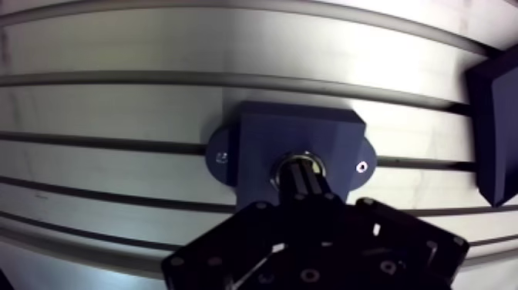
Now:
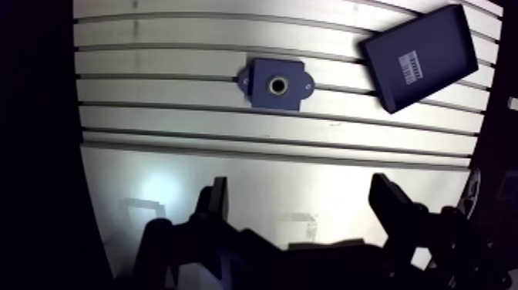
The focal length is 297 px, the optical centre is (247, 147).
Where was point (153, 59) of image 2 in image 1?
[37, 105]
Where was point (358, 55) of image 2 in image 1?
[459, 97]
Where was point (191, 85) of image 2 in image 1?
[111, 160]
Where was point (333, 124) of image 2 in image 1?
hidden
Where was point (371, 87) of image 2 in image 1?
[468, 157]
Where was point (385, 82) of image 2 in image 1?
[501, 153]
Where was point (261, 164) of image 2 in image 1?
out of view
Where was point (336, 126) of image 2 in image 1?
hidden
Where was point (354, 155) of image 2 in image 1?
hidden
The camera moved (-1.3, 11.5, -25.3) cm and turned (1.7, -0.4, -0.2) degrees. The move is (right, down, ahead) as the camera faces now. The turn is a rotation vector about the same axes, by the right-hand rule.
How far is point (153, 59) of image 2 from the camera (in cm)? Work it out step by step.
In image 1: (37, 105)
Lens distortion: too large to triangulate
Depth ~ 44.3 cm
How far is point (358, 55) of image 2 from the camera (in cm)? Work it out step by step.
In image 1: (459, 97)
Lens distortion: too large to triangulate
Depth ~ 43.5 cm
